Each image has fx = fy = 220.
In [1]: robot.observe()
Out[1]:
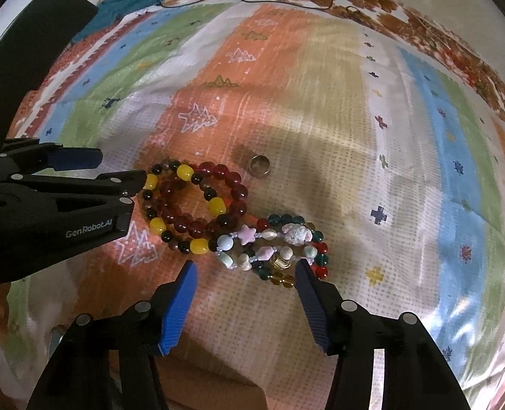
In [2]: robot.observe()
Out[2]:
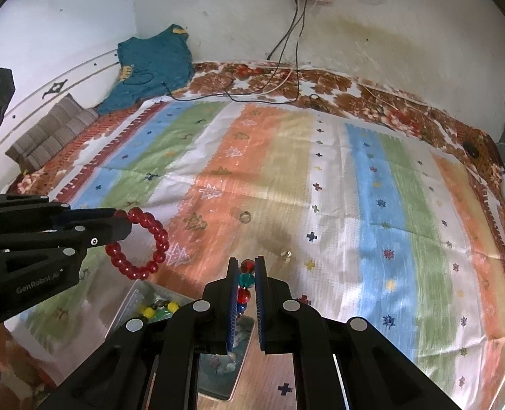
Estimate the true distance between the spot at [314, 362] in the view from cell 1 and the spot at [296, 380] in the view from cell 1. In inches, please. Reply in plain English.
The straight-line distance between the spot at [314, 362] in the view from cell 1 and the spot at [296, 380] in the view from cell 1 is 0.8 inches.

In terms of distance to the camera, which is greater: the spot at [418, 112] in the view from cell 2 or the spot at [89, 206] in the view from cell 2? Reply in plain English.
For the spot at [418, 112] in the view from cell 2 versus the spot at [89, 206] in the view from cell 2, the deeper object is the spot at [418, 112] in the view from cell 2.

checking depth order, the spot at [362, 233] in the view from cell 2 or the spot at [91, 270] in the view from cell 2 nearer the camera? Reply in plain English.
Comparing the spot at [362, 233] in the view from cell 2 and the spot at [91, 270] in the view from cell 2, the smaller distance from the camera belongs to the spot at [91, 270] in the view from cell 2.

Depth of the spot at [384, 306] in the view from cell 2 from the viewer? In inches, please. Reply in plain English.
The range from the camera to the spot at [384, 306] in the view from cell 2 is 9.6 inches.

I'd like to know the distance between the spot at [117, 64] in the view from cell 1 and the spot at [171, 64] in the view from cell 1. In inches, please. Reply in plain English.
As the crow flies, the spot at [117, 64] in the view from cell 1 to the spot at [171, 64] in the view from cell 1 is 5.1 inches.

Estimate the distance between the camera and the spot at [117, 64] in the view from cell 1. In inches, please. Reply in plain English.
Measured from the camera, the spot at [117, 64] in the view from cell 1 is 10.1 inches away.

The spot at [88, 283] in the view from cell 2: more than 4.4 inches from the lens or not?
Yep.

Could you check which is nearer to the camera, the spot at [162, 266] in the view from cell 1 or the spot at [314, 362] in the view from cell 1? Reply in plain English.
Of the spot at [162, 266] in the view from cell 1 and the spot at [314, 362] in the view from cell 1, the camera is closer to the spot at [314, 362] in the view from cell 1.

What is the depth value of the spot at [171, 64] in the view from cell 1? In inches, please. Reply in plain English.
Measured from the camera, the spot at [171, 64] in the view from cell 1 is 9.4 inches away.

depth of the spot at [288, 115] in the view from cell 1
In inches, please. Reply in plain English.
Measured from the camera, the spot at [288, 115] in the view from cell 1 is 7.8 inches away.

